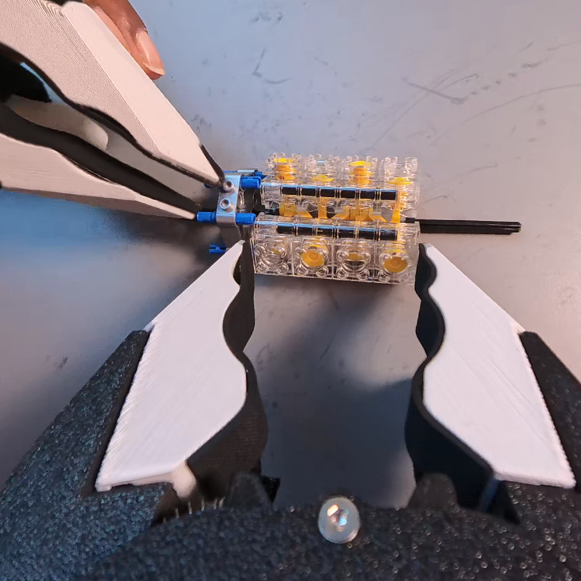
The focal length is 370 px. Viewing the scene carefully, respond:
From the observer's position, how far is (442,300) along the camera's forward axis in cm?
9.8

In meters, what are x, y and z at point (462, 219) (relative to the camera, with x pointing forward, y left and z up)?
(0.153, -0.076, 0.031)

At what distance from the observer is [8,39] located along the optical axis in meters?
0.117

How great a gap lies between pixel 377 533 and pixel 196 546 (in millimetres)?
24

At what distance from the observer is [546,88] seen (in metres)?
0.154

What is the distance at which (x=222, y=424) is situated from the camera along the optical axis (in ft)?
0.235

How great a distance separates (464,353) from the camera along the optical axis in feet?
0.266

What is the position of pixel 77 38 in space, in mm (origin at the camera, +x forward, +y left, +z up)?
(117, 61, 74)

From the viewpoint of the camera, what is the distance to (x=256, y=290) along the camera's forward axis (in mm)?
170

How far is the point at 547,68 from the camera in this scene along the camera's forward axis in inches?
6.12

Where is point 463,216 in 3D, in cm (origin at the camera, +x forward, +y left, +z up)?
(15.3, -7.7, 3.3)

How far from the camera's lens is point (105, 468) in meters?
0.067

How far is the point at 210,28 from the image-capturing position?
20.7 cm
